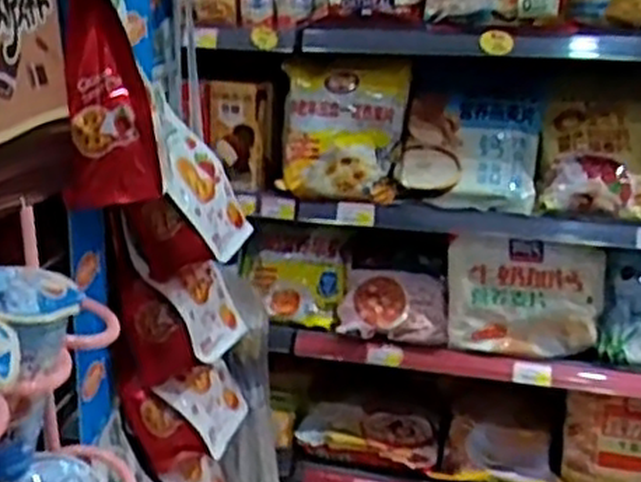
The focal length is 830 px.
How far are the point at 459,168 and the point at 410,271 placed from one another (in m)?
0.275

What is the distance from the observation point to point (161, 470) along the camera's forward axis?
0.726 m

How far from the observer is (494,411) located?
1.857 m

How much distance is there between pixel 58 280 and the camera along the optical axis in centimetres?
48.5

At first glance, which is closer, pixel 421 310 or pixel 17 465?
pixel 17 465

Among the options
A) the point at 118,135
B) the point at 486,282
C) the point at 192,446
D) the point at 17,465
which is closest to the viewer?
the point at 17,465

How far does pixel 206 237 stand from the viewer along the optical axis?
2.153 ft

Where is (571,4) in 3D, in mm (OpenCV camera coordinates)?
(484, -454, 1580)

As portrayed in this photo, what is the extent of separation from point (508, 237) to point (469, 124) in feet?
0.784

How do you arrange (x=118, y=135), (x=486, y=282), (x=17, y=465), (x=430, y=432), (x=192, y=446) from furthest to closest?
1. (x=430, y=432)
2. (x=486, y=282)
3. (x=192, y=446)
4. (x=118, y=135)
5. (x=17, y=465)

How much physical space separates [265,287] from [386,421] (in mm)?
398

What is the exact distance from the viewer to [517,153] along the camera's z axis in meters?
1.634

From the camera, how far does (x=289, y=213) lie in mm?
1730

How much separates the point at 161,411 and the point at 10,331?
29.3 cm

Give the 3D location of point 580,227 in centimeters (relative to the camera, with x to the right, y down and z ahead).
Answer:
(49.9, -2.6, 160.3)

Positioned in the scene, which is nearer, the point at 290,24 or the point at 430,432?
the point at 290,24

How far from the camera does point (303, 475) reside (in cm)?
190.1

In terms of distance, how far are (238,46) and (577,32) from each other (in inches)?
25.87

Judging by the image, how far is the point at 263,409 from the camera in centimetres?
79.5

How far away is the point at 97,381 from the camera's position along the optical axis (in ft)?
2.118

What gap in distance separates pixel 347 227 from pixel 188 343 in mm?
1120

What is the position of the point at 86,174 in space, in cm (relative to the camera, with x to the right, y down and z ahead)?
(-16.0, -4.5, 56.3)

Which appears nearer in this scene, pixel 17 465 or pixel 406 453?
pixel 17 465
